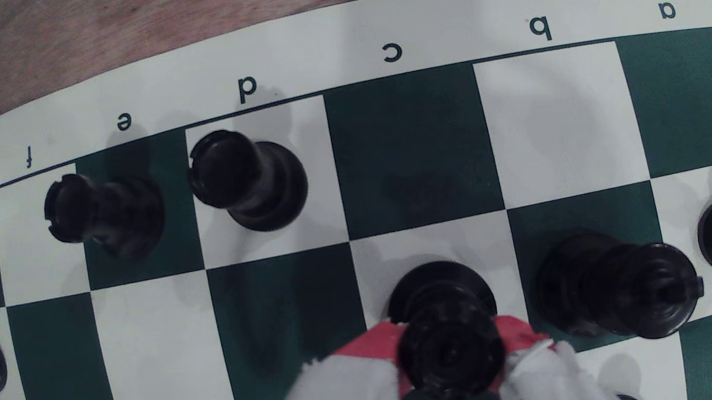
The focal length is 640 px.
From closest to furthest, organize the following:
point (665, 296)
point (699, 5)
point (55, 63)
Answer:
point (665, 296) < point (699, 5) < point (55, 63)

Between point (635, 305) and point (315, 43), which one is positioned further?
point (315, 43)

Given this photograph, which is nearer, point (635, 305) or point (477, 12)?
point (635, 305)

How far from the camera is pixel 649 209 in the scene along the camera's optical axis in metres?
0.142

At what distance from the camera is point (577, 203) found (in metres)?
0.144

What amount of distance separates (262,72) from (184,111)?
0.076ft

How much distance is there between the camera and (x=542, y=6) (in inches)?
5.92

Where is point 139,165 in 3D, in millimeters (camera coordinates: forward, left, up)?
(159, 58, 9)

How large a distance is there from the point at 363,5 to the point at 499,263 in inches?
2.86

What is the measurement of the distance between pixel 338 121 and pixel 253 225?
0.106 feet

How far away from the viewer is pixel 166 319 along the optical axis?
154 millimetres

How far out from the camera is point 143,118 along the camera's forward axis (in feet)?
0.527

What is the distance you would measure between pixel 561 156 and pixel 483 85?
0.025 meters

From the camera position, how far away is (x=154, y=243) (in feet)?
0.508

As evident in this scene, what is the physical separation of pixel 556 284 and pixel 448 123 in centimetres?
4.6

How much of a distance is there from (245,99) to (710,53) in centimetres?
12.3

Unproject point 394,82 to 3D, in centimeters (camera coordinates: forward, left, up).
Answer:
(15.3, -0.9, 2.8)

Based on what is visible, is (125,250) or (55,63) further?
(55,63)

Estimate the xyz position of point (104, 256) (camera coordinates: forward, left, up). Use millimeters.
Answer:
(158, 69, -15)

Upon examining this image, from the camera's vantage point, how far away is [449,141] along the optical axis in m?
0.150

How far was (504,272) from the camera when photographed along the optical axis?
0.145 metres

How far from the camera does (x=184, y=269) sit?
6.10 inches

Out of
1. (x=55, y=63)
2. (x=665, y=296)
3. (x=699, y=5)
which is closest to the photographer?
(x=665, y=296)
